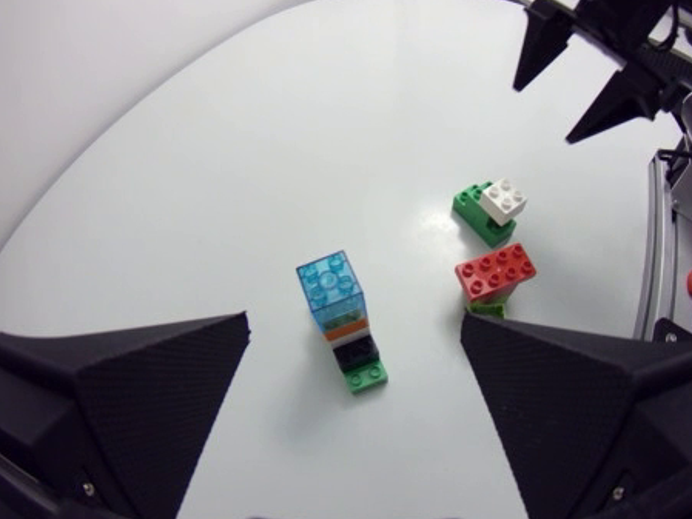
The extra depth of the spot at pixel (301, 117) over the spot at pixel (342, 308) is 25.5 cm.
Of the spot at pixel (104, 475) and the spot at pixel (589, 301), the camera is farther from the spot at pixel (589, 301).
In this image, the depth of the spot at pixel (191, 267) is roughly 35.5 cm.
